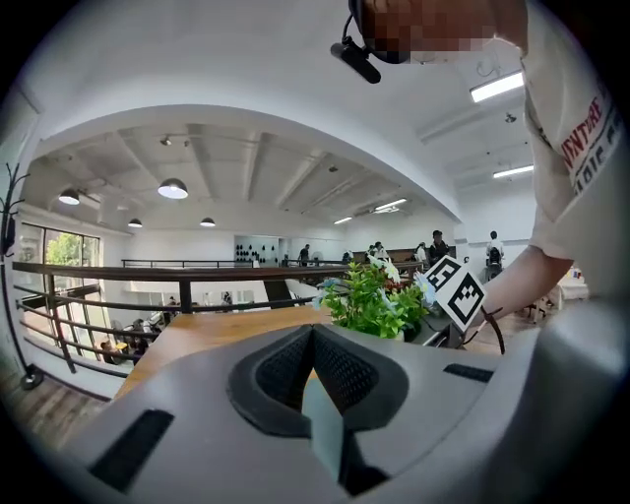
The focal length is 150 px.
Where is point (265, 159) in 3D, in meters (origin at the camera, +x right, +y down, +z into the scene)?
(-1.262, -2.508, 3.527)

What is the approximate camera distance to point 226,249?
216.79 inches

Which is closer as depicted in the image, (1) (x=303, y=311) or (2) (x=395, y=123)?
(1) (x=303, y=311)

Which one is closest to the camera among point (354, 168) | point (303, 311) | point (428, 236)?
point (303, 311)

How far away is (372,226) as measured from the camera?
18.691ft

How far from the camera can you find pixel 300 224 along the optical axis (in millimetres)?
6353

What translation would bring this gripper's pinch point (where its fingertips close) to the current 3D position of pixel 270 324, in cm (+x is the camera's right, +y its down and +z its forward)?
(-19.1, 26.0, 49.0)

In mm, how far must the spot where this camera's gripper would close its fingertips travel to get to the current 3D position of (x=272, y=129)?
1442

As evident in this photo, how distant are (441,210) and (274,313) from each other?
3910mm

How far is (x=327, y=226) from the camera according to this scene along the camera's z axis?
645.9cm

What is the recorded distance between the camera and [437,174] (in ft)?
8.110

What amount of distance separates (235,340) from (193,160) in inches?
172.10

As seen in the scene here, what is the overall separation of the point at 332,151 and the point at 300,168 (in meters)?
3.083

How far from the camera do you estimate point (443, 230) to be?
3.986m

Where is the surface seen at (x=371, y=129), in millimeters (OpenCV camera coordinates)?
(732, -1524, 1447)

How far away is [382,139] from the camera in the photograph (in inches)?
60.18

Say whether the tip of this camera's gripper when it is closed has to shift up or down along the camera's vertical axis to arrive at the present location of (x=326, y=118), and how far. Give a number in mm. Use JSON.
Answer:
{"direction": "up", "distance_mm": 1324}

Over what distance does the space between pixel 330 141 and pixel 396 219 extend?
500.7 cm

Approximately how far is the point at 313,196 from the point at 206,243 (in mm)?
4607

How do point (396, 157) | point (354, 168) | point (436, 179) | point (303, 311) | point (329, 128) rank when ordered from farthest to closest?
1. point (354, 168)
2. point (436, 179)
3. point (396, 157)
4. point (329, 128)
5. point (303, 311)

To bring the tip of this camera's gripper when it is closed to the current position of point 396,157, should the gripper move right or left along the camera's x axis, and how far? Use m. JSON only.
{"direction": "right", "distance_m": 1.101}

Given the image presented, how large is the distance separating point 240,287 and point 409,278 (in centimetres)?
540.6

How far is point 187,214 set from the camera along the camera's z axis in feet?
15.075

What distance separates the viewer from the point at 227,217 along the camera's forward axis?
5.330 m

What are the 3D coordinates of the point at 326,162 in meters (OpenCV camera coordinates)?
(0.369, -2.350, 3.520)

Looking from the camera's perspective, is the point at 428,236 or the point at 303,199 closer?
the point at 428,236

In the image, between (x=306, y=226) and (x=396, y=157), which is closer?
(x=396, y=157)
